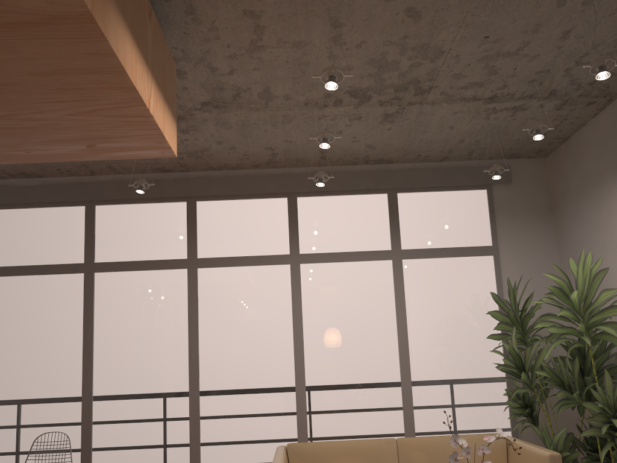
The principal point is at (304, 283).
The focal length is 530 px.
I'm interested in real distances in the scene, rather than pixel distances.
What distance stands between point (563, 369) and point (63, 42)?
3648mm

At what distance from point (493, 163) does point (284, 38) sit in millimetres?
3028

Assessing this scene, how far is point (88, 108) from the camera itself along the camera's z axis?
8.13 ft

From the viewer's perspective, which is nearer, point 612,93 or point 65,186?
point 612,93

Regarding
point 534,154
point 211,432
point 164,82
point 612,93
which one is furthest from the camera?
point 534,154

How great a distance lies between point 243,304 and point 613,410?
3.21m

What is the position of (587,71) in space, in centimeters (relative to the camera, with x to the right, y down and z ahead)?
(204, -153, 384)

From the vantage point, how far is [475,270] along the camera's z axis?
17.4ft

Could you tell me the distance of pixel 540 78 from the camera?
391 cm

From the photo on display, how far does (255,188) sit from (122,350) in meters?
2.06

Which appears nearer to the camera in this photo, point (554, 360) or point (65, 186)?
point (554, 360)

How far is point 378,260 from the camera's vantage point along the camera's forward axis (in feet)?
17.4

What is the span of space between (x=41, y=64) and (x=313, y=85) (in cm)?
215

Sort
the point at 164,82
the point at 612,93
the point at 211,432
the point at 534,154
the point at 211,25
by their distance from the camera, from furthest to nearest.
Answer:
1. the point at 534,154
2. the point at 211,432
3. the point at 612,93
4. the point at 211,25
5. the point at 164,82

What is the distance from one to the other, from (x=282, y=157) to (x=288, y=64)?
1.62 meters

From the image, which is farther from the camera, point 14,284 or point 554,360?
point 14,284

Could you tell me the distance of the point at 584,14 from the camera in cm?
319

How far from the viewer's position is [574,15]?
3205 mm

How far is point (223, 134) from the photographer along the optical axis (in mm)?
4608

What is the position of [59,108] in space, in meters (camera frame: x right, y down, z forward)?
(-1.14, -0.81, 2.47)

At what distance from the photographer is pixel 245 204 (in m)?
5.39

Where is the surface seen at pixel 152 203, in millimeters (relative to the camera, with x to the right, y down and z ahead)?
(-1541, -806, 5378)

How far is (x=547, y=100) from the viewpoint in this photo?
14.0 ft
